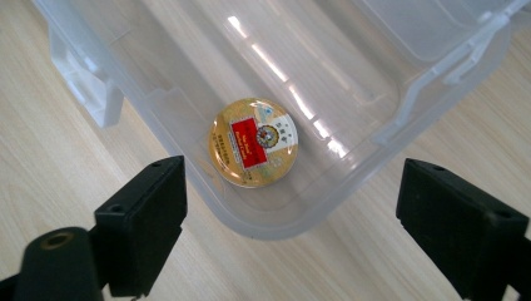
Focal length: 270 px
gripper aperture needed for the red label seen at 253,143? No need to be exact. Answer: about 15 millimetres
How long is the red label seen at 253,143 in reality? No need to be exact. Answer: about 36 millimetres
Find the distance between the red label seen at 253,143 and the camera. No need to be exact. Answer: about 209 millimetres
